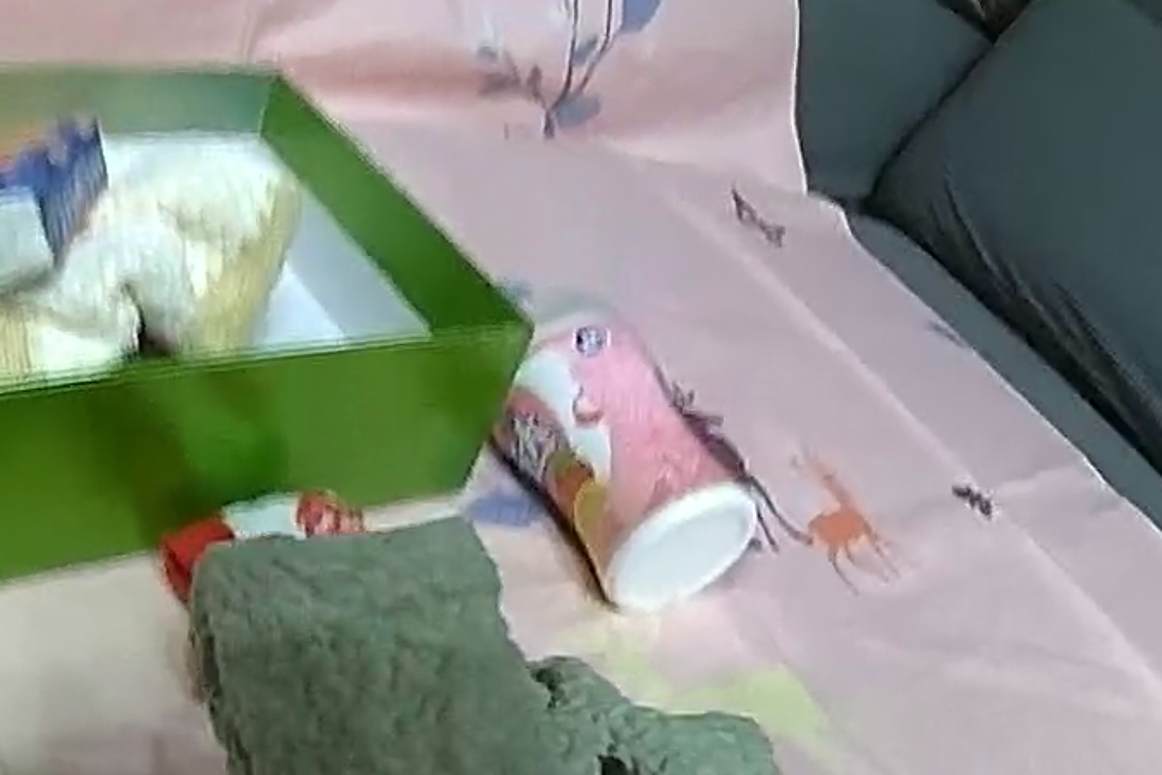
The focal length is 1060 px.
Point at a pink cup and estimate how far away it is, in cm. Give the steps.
Pixel: (631, 454)
Endpoints: (550, 513), (689, 409)
Apparent size = √((689 - 550)² + (513 - 409)²) = 174 px
Physical size ≈ 5.8 cm
Depth = focal length · physical size / apparent size = 1060 · 5.8 / 174 = 35.3 cm
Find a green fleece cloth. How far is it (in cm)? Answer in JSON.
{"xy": [382, 712], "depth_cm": 9.2}
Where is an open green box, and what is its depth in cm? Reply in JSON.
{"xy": [38, 471], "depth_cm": 24.7}
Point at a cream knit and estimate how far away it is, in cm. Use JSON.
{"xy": [141, 248], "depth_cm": 28.5}
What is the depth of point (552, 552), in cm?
35.3
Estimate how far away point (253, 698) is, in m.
0.09
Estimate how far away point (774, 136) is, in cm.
78.2
